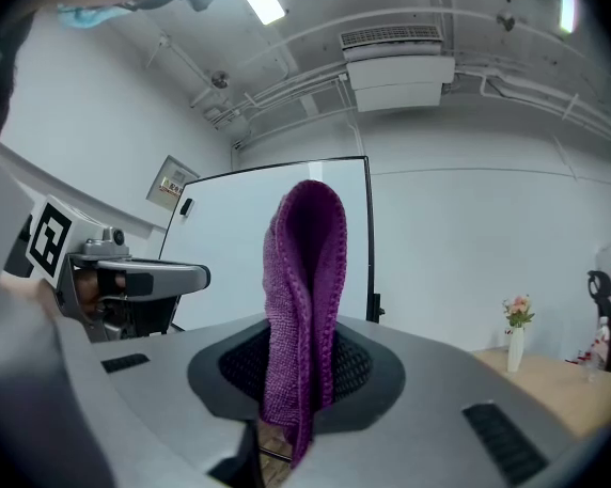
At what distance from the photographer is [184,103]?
1.33 metres

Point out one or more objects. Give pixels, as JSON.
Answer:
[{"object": "purple knit cloth", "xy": [304, 276]}]

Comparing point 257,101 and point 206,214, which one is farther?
point 257,101

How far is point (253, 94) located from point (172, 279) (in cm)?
246.4

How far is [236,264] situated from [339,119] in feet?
7.01

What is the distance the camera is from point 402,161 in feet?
4.26

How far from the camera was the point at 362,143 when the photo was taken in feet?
5.00

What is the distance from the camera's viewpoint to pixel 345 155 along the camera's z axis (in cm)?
156.8

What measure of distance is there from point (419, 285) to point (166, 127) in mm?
2926

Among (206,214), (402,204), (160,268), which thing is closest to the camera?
(160,268)

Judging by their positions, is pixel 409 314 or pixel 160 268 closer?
pixel 160 268

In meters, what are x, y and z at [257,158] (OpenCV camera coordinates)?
(-0.685, -1.231, 2.096)

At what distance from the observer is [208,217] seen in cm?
81.3

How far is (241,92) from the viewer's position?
4.883 feet

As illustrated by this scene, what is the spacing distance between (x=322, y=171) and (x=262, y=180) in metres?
0.31

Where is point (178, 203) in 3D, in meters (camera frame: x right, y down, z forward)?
(-0.903, -0.279, 0.951)

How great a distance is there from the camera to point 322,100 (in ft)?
5.43

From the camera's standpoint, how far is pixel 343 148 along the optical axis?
1604 millimetres
